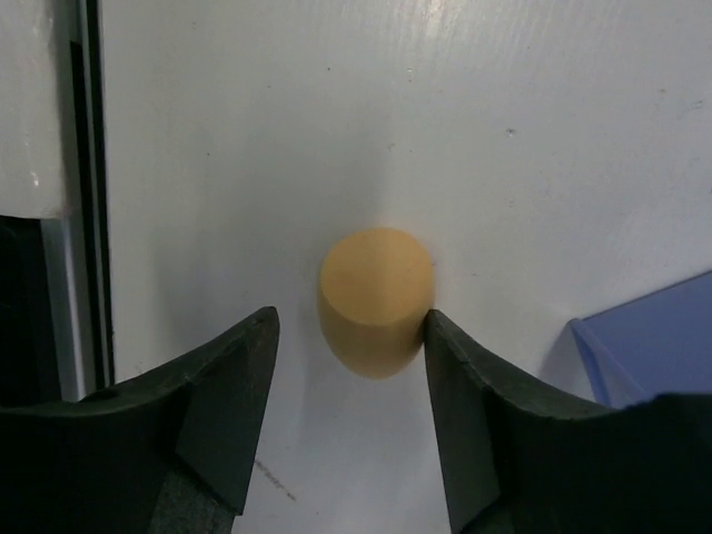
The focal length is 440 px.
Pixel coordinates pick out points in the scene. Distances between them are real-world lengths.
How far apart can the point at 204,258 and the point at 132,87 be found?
63 millimetres

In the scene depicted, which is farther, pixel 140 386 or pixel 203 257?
pixel 203 257

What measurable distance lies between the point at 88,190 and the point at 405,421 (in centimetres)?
15.8

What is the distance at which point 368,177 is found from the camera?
153mm

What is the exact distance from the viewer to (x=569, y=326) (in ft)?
0.575

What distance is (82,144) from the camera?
0.151 metres

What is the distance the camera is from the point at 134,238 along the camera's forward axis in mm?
163

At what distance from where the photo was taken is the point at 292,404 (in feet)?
0.629

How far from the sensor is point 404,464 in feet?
0.671

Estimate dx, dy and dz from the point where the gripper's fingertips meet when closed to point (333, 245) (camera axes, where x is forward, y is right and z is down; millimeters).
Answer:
(14, -6, -26)

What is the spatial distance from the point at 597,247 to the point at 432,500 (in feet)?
0.470

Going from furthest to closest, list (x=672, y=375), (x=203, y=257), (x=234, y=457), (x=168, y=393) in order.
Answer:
1. (x=203, y=257)
2. (x=672, y=375)
3. (x=234, y=457)
4. (x=168, y=393)

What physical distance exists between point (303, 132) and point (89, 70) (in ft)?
0.238

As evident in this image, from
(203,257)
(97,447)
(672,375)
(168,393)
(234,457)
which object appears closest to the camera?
(97,447)

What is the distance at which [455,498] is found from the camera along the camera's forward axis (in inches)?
3.84

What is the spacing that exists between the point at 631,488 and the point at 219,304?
6.20 inches

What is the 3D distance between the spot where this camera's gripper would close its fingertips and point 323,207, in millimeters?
41

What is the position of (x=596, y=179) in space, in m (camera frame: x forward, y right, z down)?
(0.153, 0.081, -0.030)

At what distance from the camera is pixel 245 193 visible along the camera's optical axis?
6.15 inches

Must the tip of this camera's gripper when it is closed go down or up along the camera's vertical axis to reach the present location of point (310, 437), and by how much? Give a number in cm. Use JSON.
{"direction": "down", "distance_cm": 6.0}

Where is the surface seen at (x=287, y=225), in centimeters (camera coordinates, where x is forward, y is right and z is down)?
(16.1, -2.9, -1.4)

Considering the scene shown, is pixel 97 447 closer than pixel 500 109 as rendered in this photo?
Yes

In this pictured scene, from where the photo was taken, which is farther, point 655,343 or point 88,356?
point 88,356

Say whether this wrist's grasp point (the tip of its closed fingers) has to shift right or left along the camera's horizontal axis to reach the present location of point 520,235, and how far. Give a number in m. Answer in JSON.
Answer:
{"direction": "right", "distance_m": 0.063}

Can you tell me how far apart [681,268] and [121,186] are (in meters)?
0.211

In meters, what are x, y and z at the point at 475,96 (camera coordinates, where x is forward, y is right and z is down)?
(0.143, 0.036, -0.055)

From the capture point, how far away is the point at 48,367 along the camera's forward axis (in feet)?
0.593
